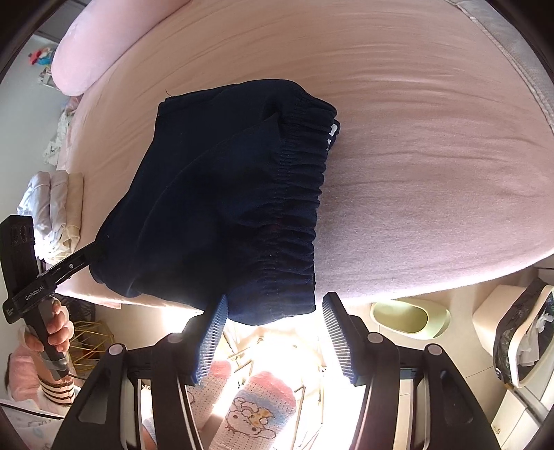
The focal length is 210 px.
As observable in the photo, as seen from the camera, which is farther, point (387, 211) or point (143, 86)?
point (143, 86)

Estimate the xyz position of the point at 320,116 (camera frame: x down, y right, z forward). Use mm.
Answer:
(-66, 24, 98)

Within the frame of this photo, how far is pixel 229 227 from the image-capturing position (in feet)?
0.371

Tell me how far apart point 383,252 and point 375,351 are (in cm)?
8.6

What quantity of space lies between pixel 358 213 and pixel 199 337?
12.3 cm

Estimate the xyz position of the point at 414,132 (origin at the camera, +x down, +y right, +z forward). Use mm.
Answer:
(-85, 109, 127)

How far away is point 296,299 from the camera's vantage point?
0.350 feet

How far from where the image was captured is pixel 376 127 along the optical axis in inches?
5.41

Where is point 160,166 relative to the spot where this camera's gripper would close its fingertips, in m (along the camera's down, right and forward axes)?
(-0.095, -0.093, 0.017)

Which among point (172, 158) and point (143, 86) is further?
point (143, 86)

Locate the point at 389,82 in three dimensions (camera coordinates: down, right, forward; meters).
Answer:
(-0.143, 0.102, 0.133)

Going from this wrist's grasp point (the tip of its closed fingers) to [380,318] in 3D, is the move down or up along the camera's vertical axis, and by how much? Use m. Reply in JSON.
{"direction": "down", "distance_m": 0.234}

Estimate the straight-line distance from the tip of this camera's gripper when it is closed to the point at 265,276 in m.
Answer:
0.032

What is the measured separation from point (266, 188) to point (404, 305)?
730 mm

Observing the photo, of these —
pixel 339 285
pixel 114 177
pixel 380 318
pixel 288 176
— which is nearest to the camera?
pixel 288 176

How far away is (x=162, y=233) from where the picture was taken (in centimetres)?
12.2

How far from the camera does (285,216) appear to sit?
104mm

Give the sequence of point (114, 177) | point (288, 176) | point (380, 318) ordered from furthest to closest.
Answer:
point (380, 318)
point (114, 177)
point (288, 176)

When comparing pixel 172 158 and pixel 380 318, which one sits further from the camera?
pixel 380 318

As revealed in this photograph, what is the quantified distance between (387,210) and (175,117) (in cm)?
18.6

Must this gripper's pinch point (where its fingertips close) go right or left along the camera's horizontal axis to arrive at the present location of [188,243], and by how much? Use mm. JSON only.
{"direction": "left", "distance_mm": 53}

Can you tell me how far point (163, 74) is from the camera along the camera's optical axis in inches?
9.75

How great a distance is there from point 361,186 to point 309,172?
5.7 cm

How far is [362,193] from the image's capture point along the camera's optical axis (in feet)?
0.457

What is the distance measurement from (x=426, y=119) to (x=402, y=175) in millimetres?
62

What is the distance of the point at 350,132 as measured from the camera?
0.144 metres

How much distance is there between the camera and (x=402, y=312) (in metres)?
0.615
